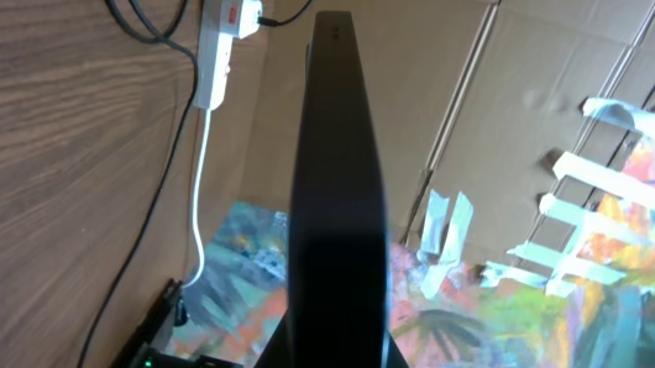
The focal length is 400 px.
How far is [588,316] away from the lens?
3.782 ft

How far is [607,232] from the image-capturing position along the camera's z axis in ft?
3.376

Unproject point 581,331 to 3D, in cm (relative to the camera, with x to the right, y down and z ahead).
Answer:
(76.0, 44.2, 117.7)

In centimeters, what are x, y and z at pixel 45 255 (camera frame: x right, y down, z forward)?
(-20.8, 5.2, 30.1)

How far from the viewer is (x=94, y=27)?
0.283 meters

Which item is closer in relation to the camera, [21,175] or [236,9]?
[21,175]

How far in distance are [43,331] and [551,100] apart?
0.979 m

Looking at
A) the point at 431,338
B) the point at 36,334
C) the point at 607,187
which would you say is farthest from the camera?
the point at 431,338

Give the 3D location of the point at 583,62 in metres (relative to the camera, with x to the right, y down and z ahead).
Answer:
(0.565, -0.268, 0.854)

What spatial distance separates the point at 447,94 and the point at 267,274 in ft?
2.231

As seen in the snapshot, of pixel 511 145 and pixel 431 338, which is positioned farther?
pixel 431 338

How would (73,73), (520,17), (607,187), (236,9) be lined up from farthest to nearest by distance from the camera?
(607,187) → (520,17) → (236,9) → (73,73)

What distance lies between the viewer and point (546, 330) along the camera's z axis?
46.49 inches

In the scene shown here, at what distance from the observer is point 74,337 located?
0.381 m

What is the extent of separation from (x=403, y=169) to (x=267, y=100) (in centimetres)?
36.3

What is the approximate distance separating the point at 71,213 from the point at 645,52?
1.082m

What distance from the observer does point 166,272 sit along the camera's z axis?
0.595 m

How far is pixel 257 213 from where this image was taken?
106.2 cm

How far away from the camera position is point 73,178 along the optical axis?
308 millimetres

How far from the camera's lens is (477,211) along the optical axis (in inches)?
40.02

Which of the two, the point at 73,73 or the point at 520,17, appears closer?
the point at 73,73

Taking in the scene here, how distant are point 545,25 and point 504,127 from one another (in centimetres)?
23.3

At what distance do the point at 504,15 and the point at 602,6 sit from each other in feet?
0.670
